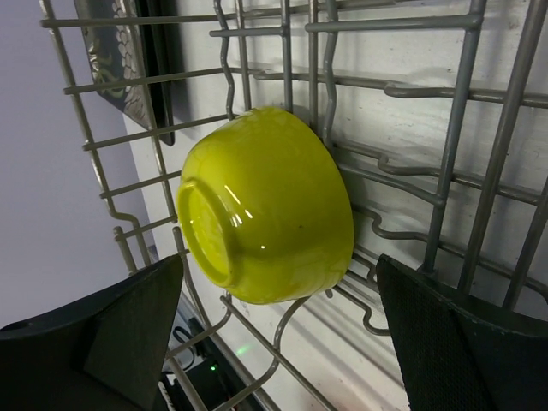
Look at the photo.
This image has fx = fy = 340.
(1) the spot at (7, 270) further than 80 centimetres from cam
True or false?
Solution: False.
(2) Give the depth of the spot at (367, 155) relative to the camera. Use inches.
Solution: About 5.9 inches from the camera.
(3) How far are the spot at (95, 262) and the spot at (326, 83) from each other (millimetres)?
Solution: roughly 587 millimetres
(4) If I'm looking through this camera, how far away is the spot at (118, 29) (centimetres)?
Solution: About 31.4 centimetres from the camera.
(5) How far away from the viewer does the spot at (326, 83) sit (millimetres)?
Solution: It's about 149 millimetres away.
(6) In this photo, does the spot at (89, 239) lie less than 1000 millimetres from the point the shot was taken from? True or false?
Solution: True.
